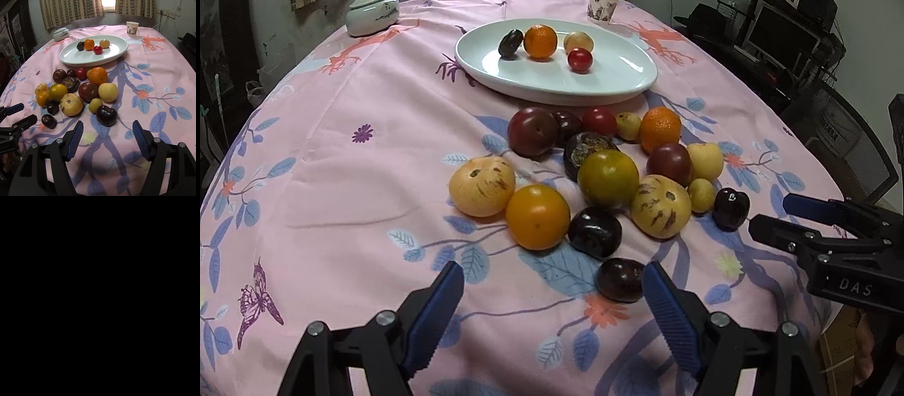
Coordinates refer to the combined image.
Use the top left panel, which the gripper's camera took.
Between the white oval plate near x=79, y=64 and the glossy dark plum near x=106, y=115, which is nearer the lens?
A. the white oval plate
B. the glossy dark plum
B
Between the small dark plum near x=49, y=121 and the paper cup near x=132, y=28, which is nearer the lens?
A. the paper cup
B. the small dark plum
B
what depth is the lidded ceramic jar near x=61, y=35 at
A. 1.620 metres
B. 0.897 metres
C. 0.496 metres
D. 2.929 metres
C
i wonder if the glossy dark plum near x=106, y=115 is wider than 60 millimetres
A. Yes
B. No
B
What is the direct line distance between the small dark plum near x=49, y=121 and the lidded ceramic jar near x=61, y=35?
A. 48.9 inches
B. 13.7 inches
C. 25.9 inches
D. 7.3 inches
C
